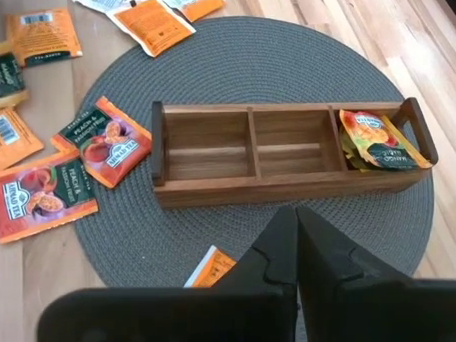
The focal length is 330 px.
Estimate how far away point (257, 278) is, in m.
0.060
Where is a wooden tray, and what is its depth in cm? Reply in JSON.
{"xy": [241, 153], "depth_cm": 31.8}
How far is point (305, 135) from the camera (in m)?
0.326
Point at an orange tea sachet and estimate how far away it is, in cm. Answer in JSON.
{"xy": [103, 134], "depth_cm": 30.8}
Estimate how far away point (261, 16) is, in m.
0.417
